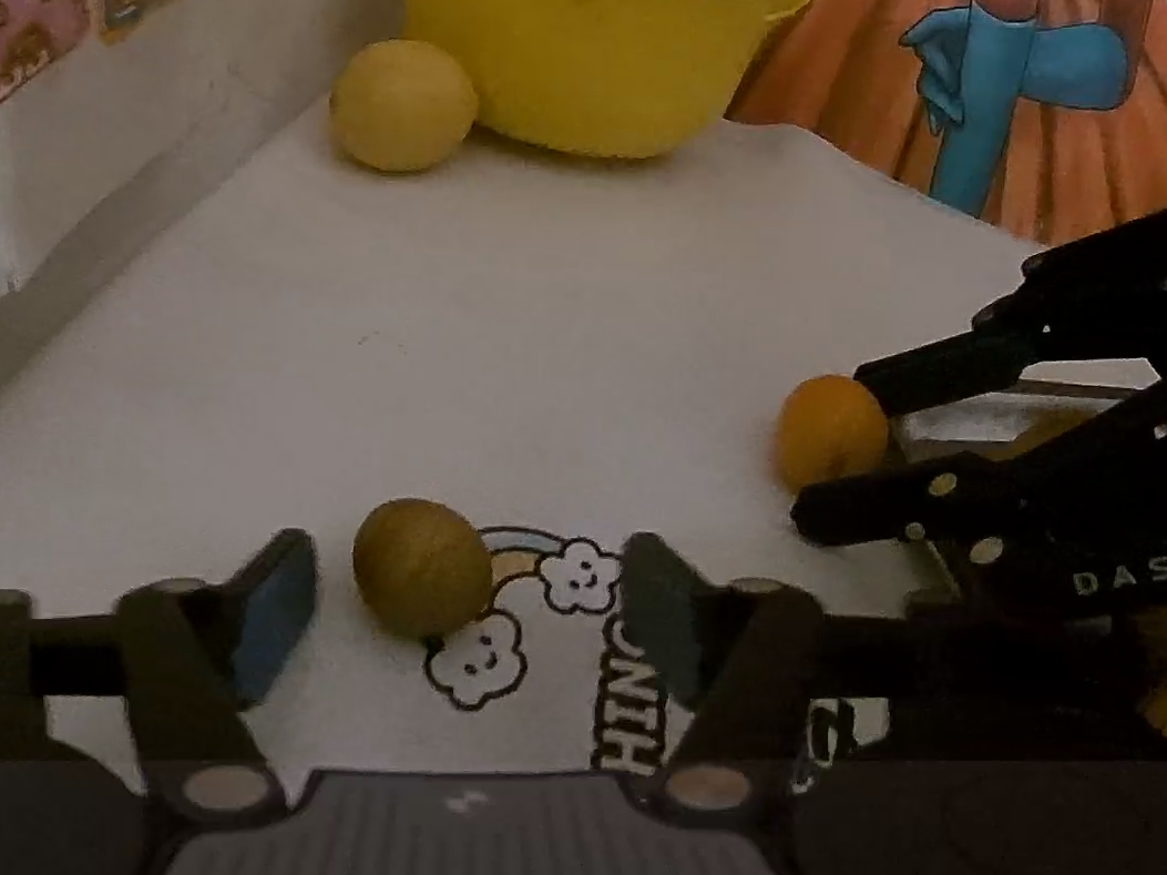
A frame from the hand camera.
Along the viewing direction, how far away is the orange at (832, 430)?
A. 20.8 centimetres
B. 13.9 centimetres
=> A. 20.8 centimetres
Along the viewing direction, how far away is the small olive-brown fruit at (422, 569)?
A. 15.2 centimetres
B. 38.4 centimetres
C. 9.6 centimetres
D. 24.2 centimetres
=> A. 15.2 centimetres
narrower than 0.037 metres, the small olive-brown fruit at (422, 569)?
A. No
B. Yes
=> B. Yes
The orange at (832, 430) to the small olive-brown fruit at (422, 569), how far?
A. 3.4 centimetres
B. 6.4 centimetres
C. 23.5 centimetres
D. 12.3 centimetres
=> D. 12.3 centimetres
